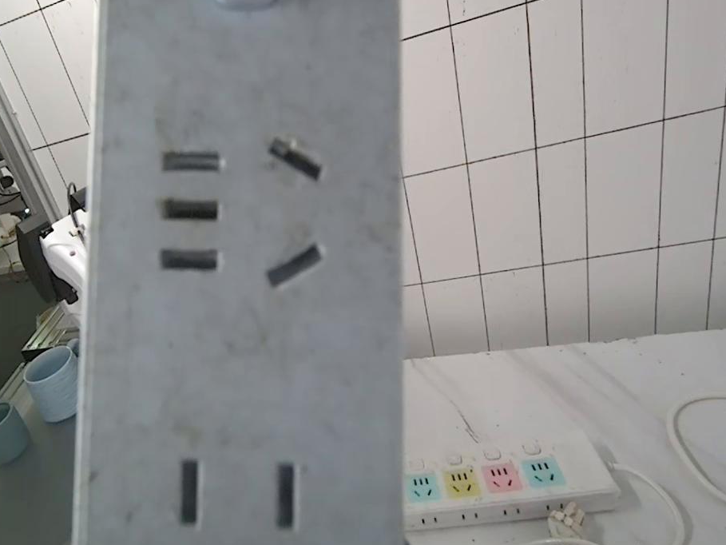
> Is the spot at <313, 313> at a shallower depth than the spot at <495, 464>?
Yes.
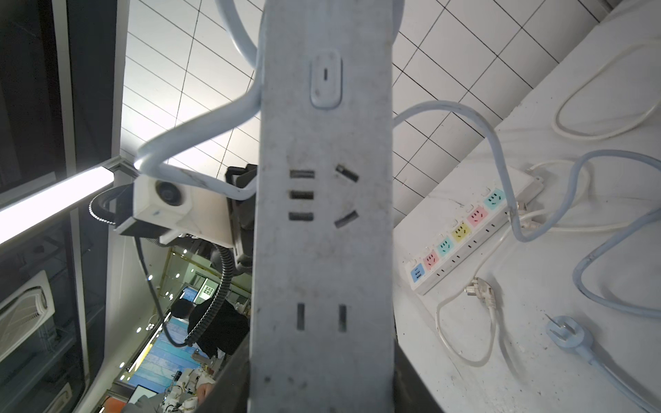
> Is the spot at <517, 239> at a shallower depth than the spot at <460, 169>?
Yes.
